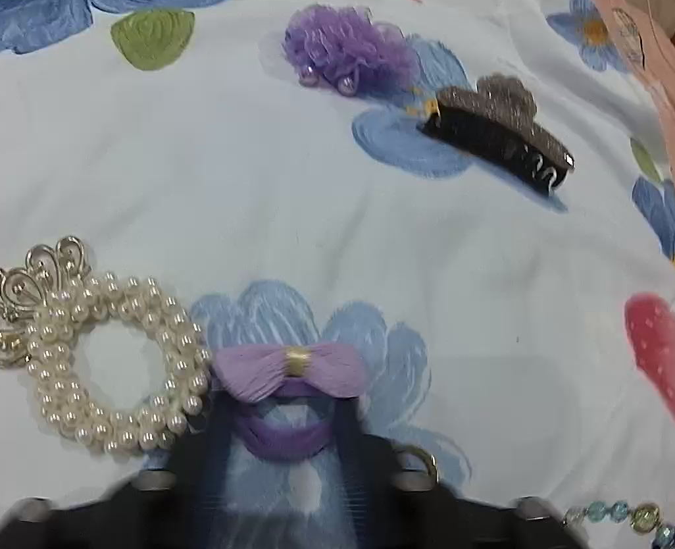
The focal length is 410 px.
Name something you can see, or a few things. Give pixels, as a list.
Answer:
- purple bow hair tie (289,380)

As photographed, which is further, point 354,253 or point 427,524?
point 354,253

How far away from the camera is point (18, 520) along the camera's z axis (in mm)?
52

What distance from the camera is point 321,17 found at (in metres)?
0.20

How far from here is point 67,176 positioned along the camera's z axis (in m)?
0.13

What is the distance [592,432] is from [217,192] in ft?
0.65

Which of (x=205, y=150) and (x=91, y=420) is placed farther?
(x=205, y=150)

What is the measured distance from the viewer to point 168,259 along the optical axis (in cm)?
13.1

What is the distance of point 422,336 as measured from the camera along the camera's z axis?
0.15 metres

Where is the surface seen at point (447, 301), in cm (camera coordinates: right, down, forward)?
(4.5, 1.1, 16.1)

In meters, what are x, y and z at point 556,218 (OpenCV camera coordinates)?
(0.132, -0.035, 0.218)

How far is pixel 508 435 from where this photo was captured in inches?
5.51

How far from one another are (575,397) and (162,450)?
0.17 meters

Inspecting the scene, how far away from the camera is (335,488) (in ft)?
0.37

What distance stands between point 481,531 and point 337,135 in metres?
0.17

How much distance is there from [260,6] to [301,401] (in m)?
0.26

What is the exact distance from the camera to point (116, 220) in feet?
0.43

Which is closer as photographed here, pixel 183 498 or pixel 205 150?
pixel 183 498
